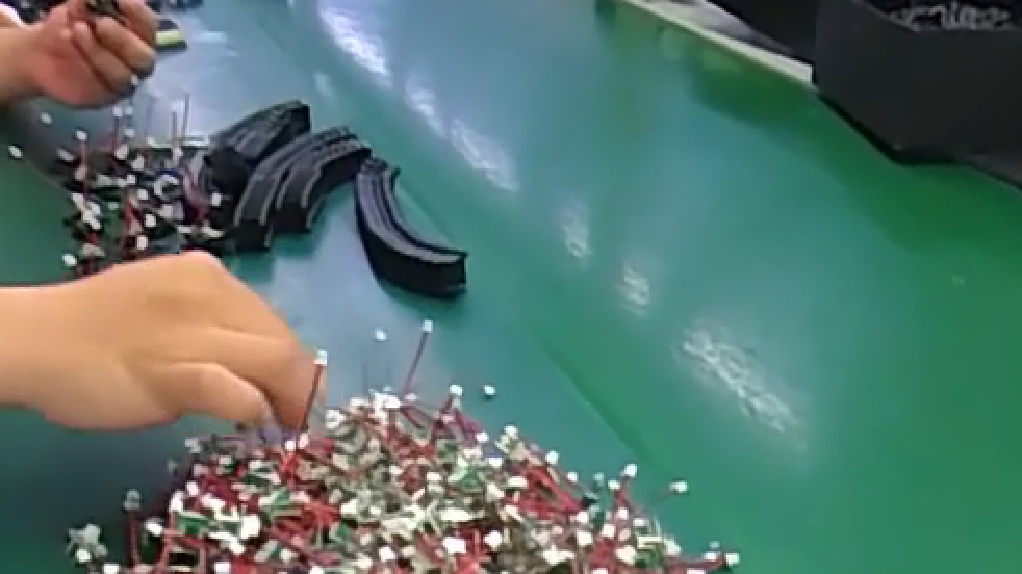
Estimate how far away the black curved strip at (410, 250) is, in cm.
70.2
